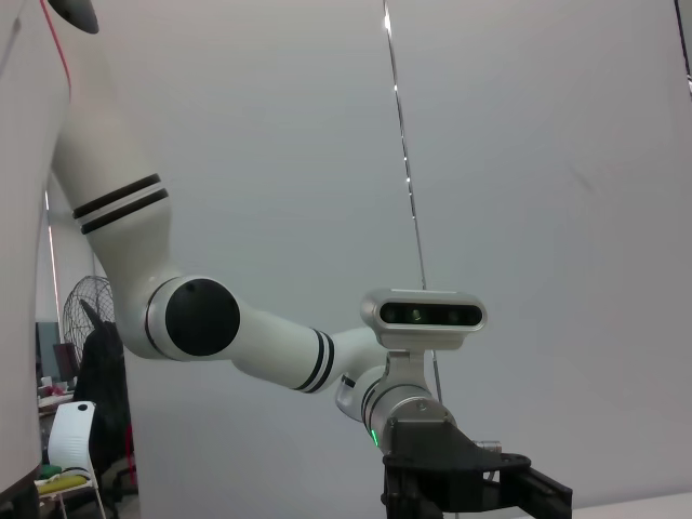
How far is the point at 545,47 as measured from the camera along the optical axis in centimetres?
89.6

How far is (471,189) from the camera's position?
34.60 inches

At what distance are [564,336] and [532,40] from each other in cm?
40.2

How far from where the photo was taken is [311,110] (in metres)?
0.88

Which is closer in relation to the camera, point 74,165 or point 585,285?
point 74,165

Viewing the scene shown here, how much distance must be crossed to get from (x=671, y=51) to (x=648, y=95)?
73mm

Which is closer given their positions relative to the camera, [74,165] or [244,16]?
[74,165]

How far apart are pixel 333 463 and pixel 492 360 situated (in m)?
0.25

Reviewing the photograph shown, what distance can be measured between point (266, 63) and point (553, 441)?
624 millimetres

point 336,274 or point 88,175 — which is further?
point 336,274

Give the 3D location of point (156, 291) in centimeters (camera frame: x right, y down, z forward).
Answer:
(-16.1, 2.5, 53.6)

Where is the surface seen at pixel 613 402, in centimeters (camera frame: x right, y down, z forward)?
(34.0, 18.5, 86.5)

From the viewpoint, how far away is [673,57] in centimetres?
90.4

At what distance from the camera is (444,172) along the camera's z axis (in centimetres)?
87.9

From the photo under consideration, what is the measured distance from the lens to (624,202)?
2.904ft

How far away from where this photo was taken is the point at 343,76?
0.88 m

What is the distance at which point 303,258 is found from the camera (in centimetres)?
86.2

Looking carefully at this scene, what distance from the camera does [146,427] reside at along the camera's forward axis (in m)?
0.84

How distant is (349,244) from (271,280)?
113 millimetres

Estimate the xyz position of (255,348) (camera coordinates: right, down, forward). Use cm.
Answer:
(-8.2, 7.3, 54.8)

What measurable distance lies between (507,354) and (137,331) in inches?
19.90
